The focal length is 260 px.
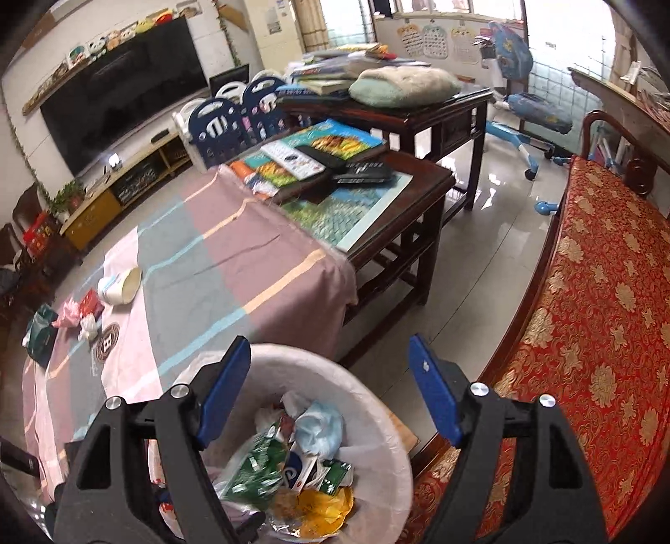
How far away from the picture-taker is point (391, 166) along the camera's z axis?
0.46 meters

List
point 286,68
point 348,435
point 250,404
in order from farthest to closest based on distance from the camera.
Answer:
point 286,68 > point 250,404 > point 348,435

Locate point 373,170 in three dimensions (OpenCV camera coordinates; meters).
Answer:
(0.072, -0.174, 0.420)

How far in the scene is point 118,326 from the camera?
332 mm

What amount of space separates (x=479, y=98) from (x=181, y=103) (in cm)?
265.2

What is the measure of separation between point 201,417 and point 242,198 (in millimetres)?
465

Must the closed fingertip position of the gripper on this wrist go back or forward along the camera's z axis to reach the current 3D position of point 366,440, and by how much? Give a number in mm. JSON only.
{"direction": "forward", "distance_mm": 82}

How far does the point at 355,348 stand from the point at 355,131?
1.851ft

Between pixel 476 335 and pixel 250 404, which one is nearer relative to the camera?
pixel 250 404

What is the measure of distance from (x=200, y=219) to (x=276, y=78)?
144.6cm

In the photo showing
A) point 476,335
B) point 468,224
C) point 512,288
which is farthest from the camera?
point 468,224

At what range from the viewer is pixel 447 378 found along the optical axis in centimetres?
8.0

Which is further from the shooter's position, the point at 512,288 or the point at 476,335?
the point at 512,288

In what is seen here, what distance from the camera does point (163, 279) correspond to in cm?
37.7

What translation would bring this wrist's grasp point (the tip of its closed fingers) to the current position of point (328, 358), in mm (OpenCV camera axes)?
(-5, 91, 234)

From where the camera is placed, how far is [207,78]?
187.2 centimetres

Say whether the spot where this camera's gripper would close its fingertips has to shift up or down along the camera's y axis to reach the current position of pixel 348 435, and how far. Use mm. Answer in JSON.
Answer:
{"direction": "down", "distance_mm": 150}

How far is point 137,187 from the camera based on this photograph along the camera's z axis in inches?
68.97

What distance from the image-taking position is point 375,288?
0.51m

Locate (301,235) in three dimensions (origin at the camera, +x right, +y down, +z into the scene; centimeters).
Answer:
(-4.4, -5.2, 36.5)

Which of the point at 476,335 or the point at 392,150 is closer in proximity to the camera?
the point at 392,150

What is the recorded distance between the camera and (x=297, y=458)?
25.8 centimetres

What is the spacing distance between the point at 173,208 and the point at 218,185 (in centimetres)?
13.2

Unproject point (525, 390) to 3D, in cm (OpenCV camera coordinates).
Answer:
(26.1, 16.1, 24.7)

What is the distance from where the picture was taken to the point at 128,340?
1.012ft

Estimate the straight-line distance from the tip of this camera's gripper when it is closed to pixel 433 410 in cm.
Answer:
6.2

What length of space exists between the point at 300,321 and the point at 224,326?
9.6 centimetres
